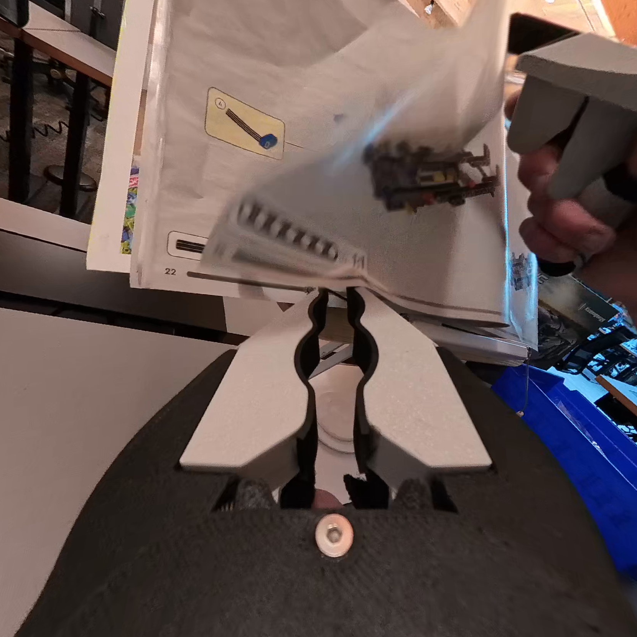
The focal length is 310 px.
[request] Please compare the grey table at 68,391 and the instruction booklet at 287,72 and say which is nearer to the camera.
[reply] the instruction booklet
[request] What's the z-distance of point 532,1 from the camera? Round it.
[reply] 147 in
[request] If you measured from the camera, would point 486,39 or point 78,424 be closer?
[reply] point 486,39
[request] Is distance camera to point 277,202 smaller than 8 in?
[reply] yes
[request] Judging from the image, how far is the grey table at 68,391 from the instruction booklet at 287,72? Round it.
[reply] 10 in
[request] How far off is point 623,586 from whoever took this picture? Round it.
[reply] 14 in
[request] From where the camera stands, is point 392,464 or point 481,331 closer?
[reply] point 392,464
